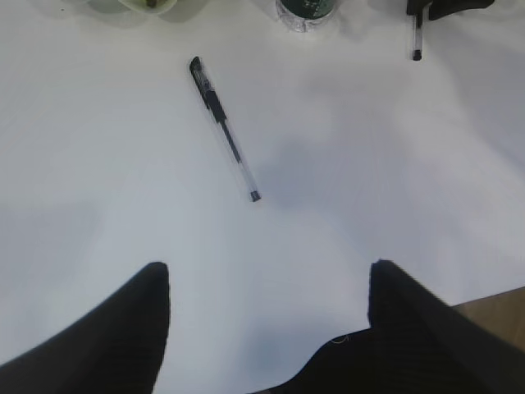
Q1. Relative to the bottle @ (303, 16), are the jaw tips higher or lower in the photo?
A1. Lower

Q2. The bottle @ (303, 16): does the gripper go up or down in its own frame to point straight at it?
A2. Up

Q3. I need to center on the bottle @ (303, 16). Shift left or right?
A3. Right

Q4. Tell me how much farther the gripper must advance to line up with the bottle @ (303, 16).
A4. 32.3 cm

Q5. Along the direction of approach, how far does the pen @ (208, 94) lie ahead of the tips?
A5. 28.6 cm

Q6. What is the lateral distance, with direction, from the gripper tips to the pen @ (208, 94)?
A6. Left by 5.6 cm

